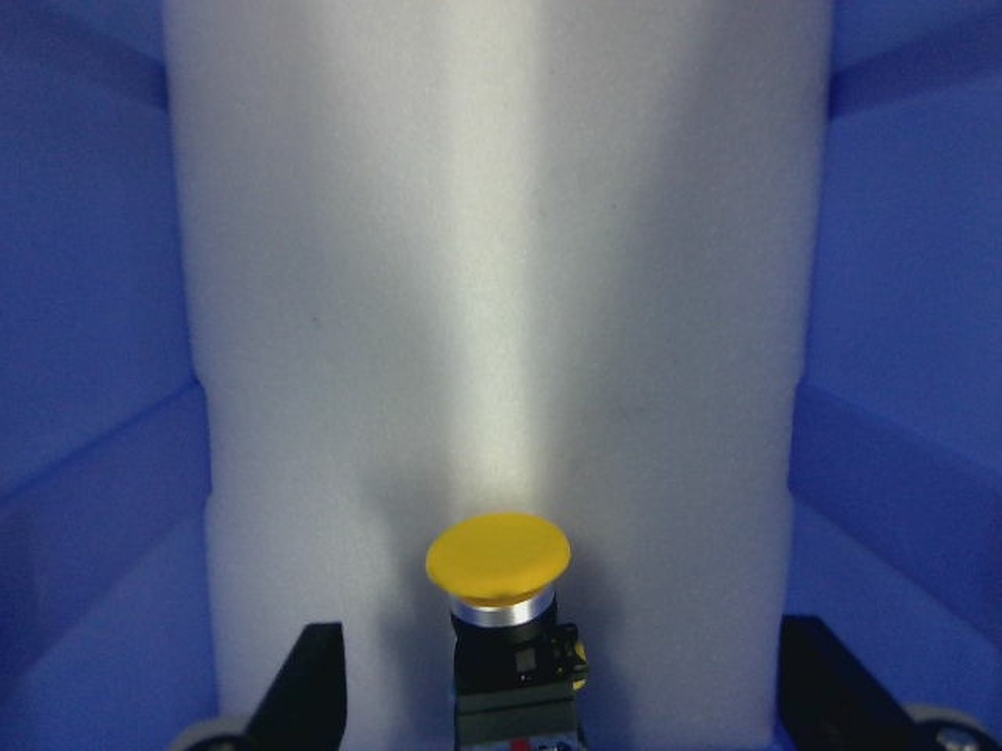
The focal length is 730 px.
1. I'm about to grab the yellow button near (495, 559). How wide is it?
Somewhere near 0.038 m.
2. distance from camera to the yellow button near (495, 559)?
Around 0.195 m.
